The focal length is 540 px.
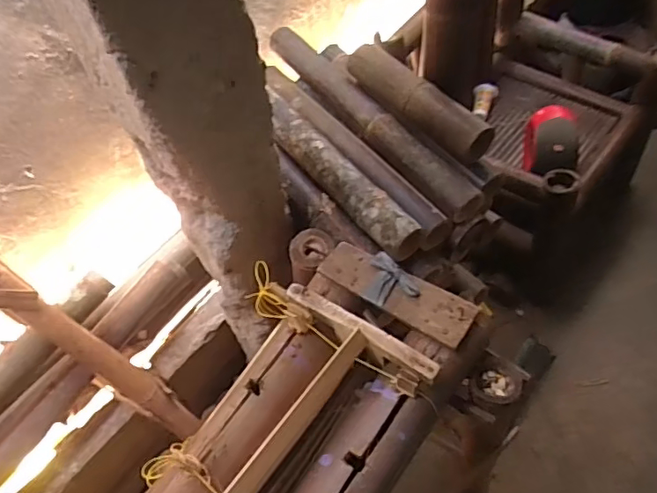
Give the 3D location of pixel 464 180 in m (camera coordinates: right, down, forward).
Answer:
(0.221, -0.107, 0.870)

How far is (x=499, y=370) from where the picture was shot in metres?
0.600

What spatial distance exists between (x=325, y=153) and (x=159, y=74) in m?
0.389

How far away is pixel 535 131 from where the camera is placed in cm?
138.4

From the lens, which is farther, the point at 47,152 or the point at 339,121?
the point at 47,152

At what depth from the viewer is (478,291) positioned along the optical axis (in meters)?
1.211

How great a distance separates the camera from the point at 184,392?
1.257m

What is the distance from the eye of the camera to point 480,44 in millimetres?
1577

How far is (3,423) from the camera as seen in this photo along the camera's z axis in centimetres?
104.0

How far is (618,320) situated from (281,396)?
135.4 centimetres

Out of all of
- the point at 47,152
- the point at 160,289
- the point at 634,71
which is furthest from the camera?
the point at 634,71

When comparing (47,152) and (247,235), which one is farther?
(47,152)

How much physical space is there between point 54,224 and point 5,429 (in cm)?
58.3

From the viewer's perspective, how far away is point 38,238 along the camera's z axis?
141.2 centimetres

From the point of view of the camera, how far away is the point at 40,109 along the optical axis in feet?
4.054

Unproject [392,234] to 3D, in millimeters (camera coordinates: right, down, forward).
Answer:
(99, -18, 832)

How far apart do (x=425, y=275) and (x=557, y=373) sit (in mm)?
912

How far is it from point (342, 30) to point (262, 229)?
1167 millimetres

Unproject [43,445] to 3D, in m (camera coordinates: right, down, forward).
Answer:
(-0.896, 0.627, 1.685)

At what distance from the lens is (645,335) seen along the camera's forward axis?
1.559 metres

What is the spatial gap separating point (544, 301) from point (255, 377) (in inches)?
47.88

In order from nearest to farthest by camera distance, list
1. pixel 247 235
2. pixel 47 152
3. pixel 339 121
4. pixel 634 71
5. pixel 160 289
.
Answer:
pixel 247 235 → pixel 339 121 → pixel 160 289 → pixel 47 152 → pixel 634 71

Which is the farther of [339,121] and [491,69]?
[491,69]
